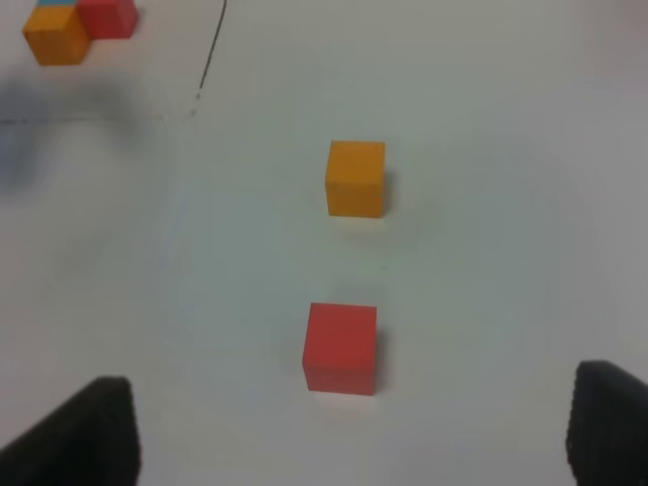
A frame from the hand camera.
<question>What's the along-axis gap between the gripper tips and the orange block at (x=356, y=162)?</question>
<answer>13.0 in.</answer>
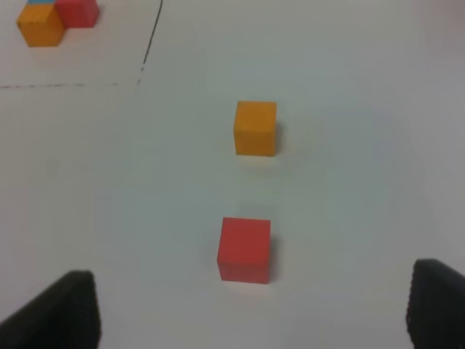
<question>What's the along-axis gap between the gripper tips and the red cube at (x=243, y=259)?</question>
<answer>7.8 in.</answer>
